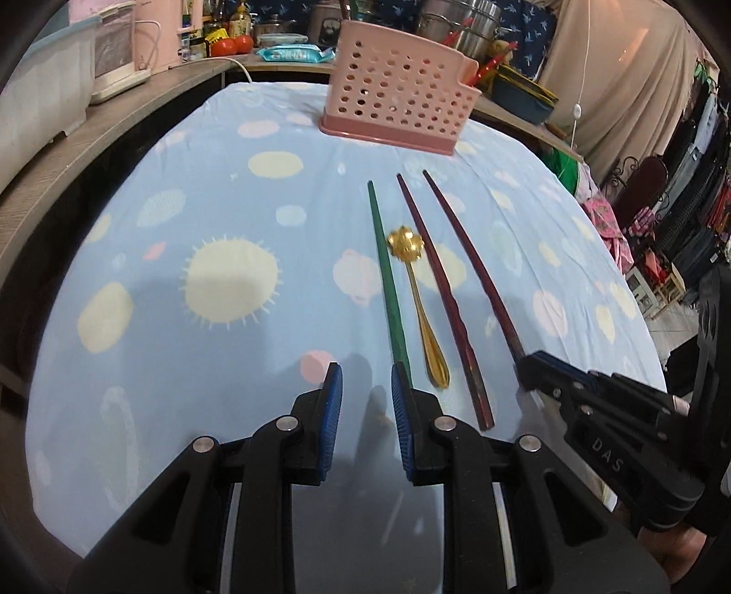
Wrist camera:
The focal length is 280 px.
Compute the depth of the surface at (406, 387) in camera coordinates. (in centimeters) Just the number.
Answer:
10.1
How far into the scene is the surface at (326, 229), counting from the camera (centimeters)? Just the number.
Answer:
20.2
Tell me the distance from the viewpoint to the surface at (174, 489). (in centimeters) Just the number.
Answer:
4.7
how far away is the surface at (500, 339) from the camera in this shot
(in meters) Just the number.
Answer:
0.182
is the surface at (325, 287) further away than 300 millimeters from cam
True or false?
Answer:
False
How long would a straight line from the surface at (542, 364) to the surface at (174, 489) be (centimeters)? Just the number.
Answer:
19.0
